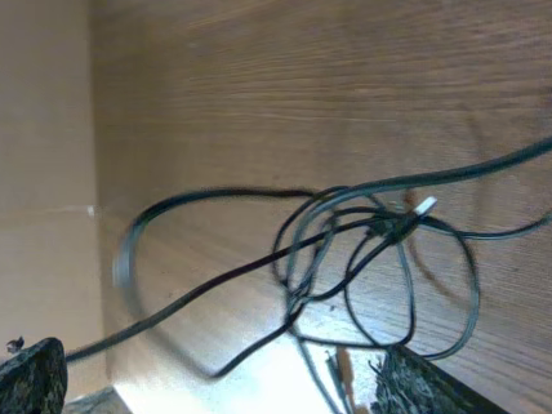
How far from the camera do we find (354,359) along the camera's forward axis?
1.155 feet

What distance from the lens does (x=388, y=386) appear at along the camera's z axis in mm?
93

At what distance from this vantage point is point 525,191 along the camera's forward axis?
0.814 ft

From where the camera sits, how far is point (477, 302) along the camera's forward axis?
0.273 metres

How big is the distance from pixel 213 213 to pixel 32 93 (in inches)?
18.72

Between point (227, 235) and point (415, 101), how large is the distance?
254 mm

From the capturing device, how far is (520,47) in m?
0.243

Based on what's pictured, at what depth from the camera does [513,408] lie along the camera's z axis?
264 mm

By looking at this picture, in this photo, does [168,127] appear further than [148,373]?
No

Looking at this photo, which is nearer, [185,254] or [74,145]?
[185,254]

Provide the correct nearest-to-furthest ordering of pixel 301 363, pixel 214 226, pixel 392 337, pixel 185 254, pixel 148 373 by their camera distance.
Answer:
1. pixel 392 337
2. pixel 301 363
3. pixel 214 226
4. pixel 185 254
5. pixel 148 373

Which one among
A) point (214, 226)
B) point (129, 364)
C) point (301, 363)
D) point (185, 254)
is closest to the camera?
point (301, 363)

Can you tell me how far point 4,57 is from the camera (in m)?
0.672

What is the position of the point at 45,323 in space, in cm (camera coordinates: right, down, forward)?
(-45.4, 22.9, 77.4)

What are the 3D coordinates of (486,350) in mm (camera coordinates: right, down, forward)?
(129, 88, 272)

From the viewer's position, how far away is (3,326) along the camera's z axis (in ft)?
2.369

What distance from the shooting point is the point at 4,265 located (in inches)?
27.98

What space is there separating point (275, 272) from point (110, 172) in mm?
459

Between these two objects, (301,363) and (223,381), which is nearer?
(301,363)

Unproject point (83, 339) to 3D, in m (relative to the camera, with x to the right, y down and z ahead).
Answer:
(-0.403, 0.278, 0.830)

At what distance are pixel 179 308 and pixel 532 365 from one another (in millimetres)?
431

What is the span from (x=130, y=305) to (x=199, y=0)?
0.511 m

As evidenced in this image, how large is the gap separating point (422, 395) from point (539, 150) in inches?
8.23
